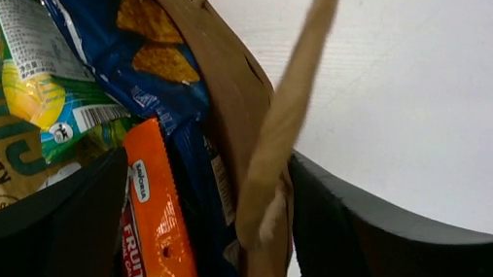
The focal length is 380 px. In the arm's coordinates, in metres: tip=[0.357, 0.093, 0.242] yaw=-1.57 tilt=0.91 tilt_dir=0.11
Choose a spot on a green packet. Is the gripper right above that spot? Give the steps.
Green packet: at (33, 57)
Where the gripper would land: (220, 136)
Offset right in the image ≈ -0.092 m
Offset up in the image ≈ 0.042 m
Image right, in the arm's axes = (cos(yaw), sin(yaw)) = (cos(-1.57), sin(-1.57)) = (0.001, -1.000)
Image up, in the arm's axes = (-sin(yaw), cos(yaw)) = (1.000, 0.001)
Move = offset right × image right + offset up × image up = -0.092 × (0.001, -1.000) + 0.042 × (1.000, 0.001) = (0.042, 0.092) m
New position = tip + move = (0.357, 0.093) + (0.042, 0.092) = (0.399, 0.185) m
Length of the move = √(0.042² + 0.092²) = 0.101 m
Lined up (within 0.02 m)? 0.101 ≥ 0.02, so no
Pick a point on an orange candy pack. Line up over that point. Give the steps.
Orange candy pack: at (163, 253)
Where the gripper would land: (220, 136)
Offset right in the image ≈ -0.026 m
Offset up in the image ≈ -0.057 m
Image right, in the arm's axes = (cos(yaw), sin(yaw)) = (cos(-1.57), sin(-1.57)) = (0.001, -1.000)
Image up, in the arm's axes = (-sin(yaw), cos(yaw)) = (1.000, 0.001)
Move = offset right × image right + offset up × image up = -0.026 × (0.001, -1.000) + (-0.057) × (1.000, 0.001) = (-0.057, 0.026) m
New position = tip + move = (0.357, 0.093) + (-0.057, 0.026) = (0.300, 0.119) m
Length of the move = √((-0.057)² + 0.026²) = 0.063 m
Lined up already (within 0.02 m)? 0.063 ≥ 0.02, so no
